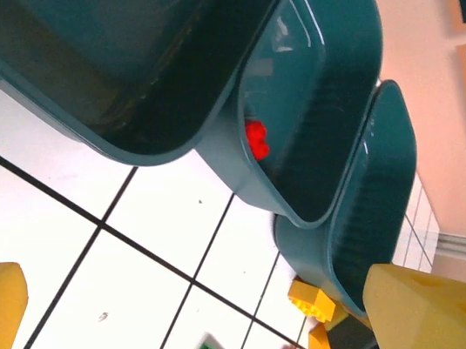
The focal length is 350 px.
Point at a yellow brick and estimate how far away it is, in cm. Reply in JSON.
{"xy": [312, 301], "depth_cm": 35.5}
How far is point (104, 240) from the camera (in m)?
0.223
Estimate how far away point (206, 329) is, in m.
0.290
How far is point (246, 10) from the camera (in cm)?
24.7
